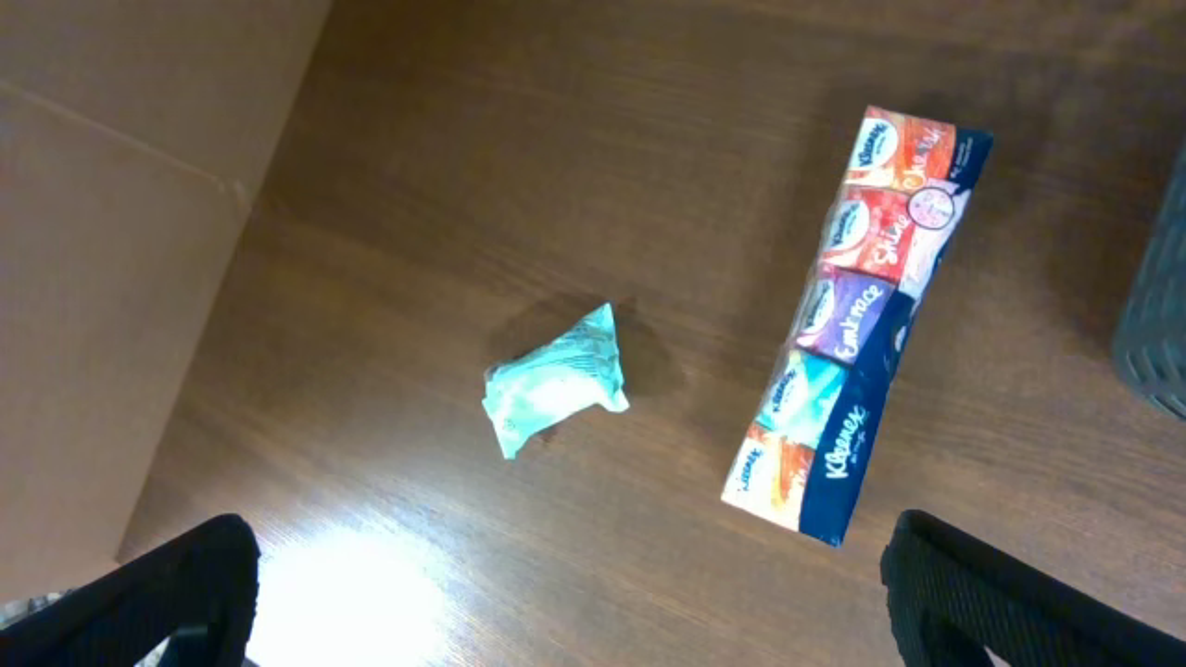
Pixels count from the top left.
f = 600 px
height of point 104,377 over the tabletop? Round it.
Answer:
7 centimeters
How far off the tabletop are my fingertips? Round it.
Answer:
35 centimeters
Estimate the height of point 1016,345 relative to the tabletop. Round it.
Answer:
0 centimeters
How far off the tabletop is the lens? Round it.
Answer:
44 centimeters
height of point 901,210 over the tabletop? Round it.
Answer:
6 centimeters
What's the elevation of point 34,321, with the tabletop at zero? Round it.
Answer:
14 centimeters
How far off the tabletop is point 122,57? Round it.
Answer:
15 centimeters
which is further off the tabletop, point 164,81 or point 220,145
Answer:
point 164,81
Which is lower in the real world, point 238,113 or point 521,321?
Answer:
point 521,321
